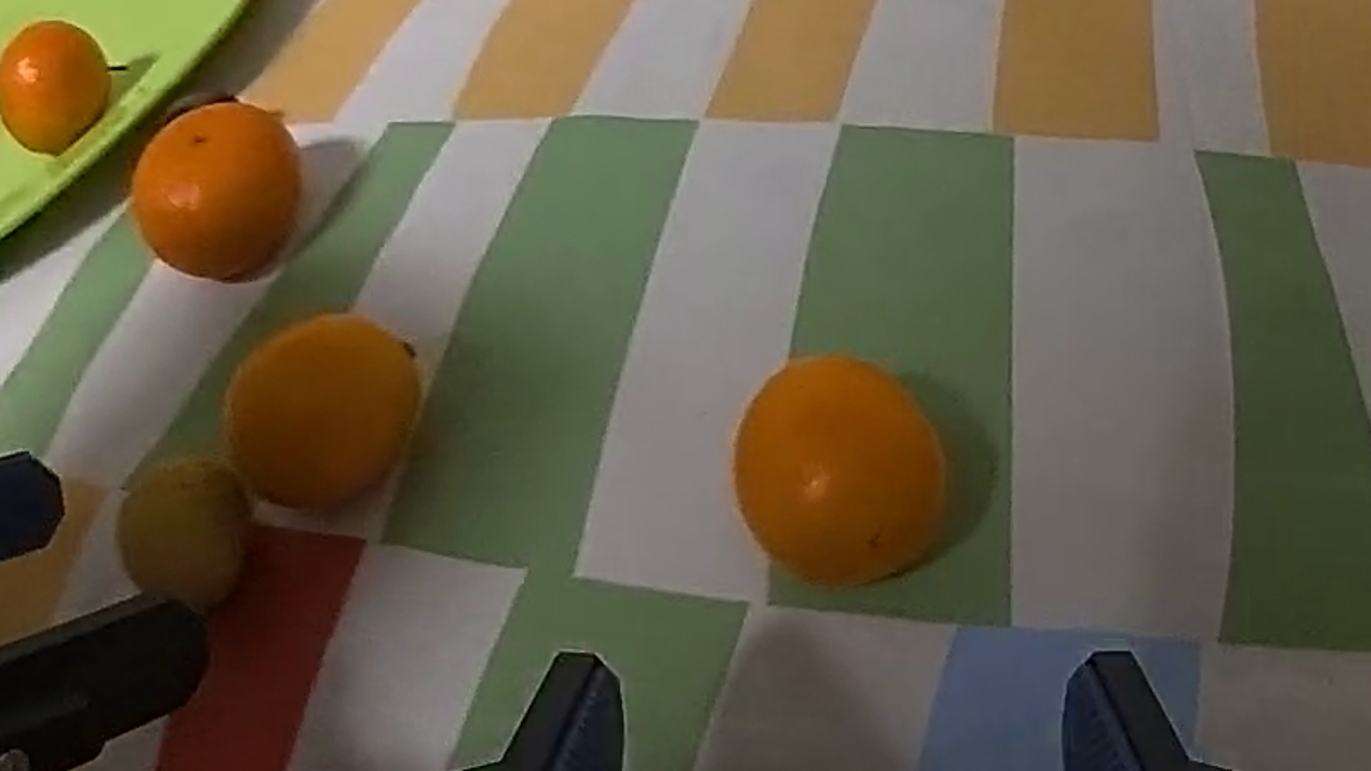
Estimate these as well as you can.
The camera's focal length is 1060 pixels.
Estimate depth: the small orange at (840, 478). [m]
~0.146 m
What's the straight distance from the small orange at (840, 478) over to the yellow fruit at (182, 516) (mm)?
~112 mm
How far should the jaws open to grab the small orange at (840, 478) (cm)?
~3.1 cm
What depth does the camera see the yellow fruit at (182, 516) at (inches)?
~6.1 in
